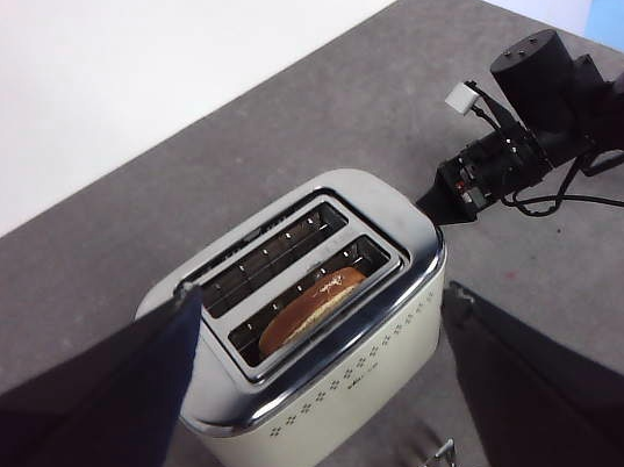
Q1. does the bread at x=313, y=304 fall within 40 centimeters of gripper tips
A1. Yes

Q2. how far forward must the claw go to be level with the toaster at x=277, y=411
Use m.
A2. 0.174

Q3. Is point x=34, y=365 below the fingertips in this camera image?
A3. Yes

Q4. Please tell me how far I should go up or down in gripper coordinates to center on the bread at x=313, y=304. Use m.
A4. down 0.155

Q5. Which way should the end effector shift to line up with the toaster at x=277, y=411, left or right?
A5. left

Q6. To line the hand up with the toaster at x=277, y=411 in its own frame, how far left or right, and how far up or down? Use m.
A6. left 0.032, then down 0.196

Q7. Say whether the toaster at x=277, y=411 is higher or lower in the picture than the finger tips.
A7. Lower

